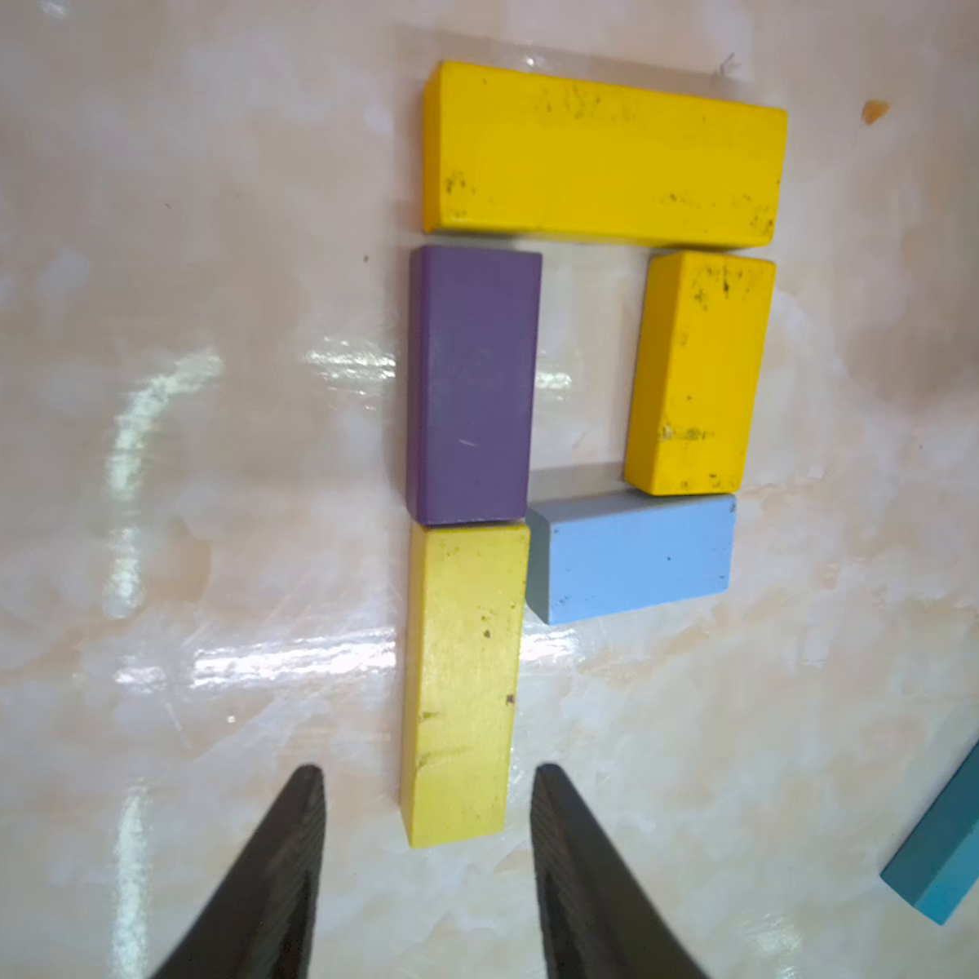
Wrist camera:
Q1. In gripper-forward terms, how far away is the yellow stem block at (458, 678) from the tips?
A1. 45 millimeters

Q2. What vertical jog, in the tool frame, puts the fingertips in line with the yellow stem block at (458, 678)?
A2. down by 21 millimeters

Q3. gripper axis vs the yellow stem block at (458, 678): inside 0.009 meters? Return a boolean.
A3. false

